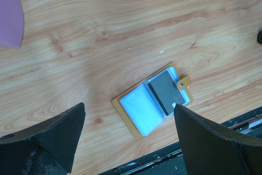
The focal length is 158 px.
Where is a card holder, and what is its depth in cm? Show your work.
Location: (141, 105)
Endpoints: (123, 121), (189, 78)
Apparent size = sqrt((189 - 123)^2 + (121 - 78)^2) = 79 px
True size ≈ 16.8 cm
Depth = focal length * true size / apparent size = 158 * 16.8 / 79 = 33.6 cm
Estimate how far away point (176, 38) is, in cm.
33.9
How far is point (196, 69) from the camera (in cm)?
35.7
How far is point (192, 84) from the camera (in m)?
0.36
